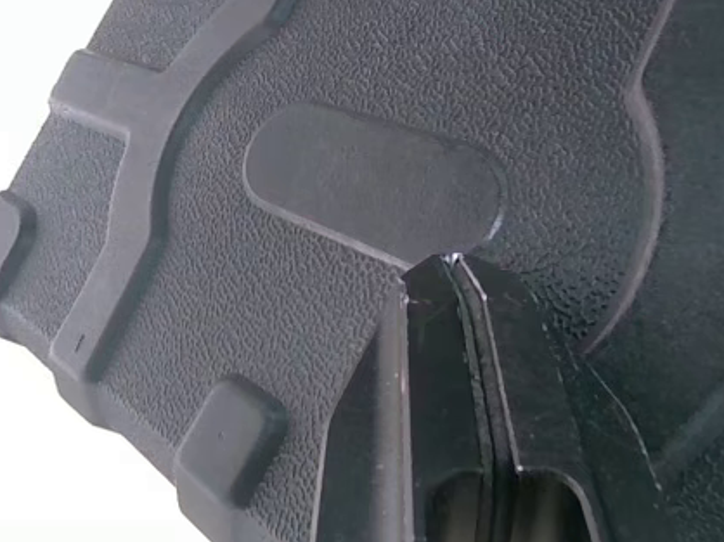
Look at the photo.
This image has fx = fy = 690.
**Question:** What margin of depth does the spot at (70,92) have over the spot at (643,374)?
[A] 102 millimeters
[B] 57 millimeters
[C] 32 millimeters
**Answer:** [A]

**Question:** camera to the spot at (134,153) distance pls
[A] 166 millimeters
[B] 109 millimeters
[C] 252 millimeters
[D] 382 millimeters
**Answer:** [A]

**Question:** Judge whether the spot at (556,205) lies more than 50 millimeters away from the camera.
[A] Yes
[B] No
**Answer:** [A]

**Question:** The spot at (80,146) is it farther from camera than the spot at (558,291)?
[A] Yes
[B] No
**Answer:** [A]

